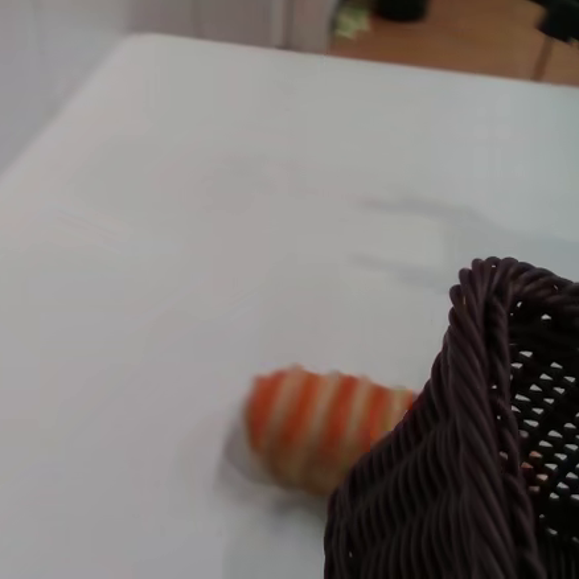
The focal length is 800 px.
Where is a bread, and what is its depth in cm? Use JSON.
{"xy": [327, 424], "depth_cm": 47.1}
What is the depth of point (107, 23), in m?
0.919
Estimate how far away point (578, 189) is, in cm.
78.2
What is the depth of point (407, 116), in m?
0.877
